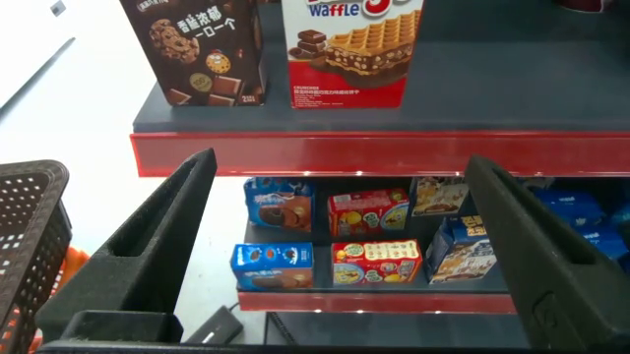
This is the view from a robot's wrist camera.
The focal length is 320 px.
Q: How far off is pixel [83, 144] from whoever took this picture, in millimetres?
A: 1308 millimetres
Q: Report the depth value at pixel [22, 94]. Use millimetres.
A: 1500 millimetres
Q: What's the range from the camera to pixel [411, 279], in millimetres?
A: 556 millimetres
